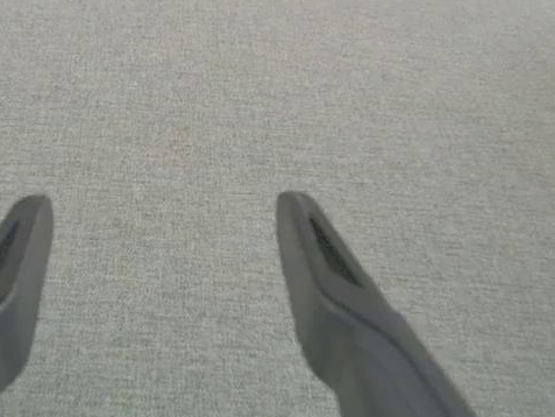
[INFO] depth of the surface at (x=450, y=76): 30.3 centimeters
[INFO] sensor-to-surface at (x=59, y=7) distance: 28.9 centimeters
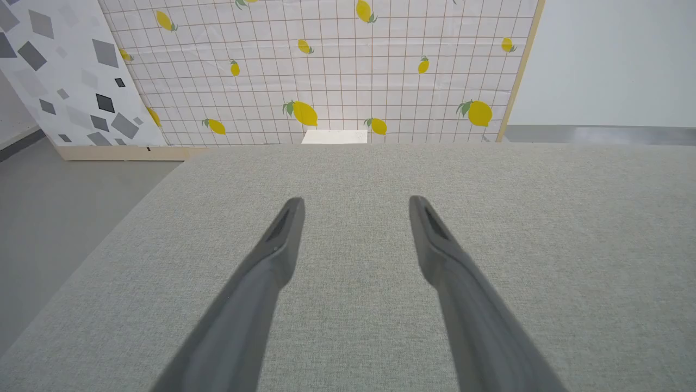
[INFO] depth of the surface at (x=296, y=174): 36.3 centimeters
[INFO] sensor-to-surface at (x=533, y=234) distance: 25.6 centimeters
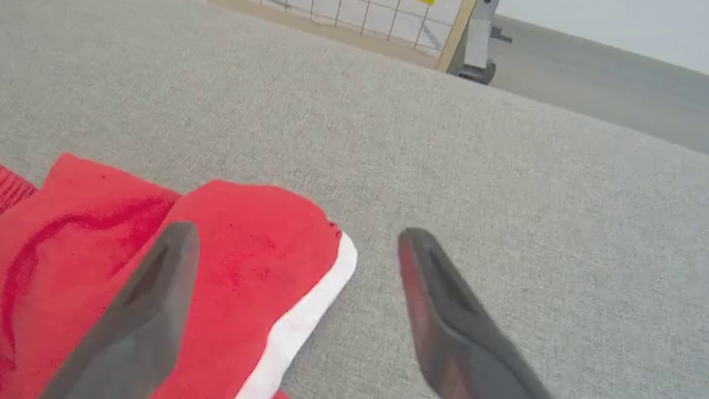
[INFO] depth of the surface at (x=105, y=79): 32.3 centimeters
[INFO] sensor-to-surface at (x=123, y=15) distance: 38.1 centimeters
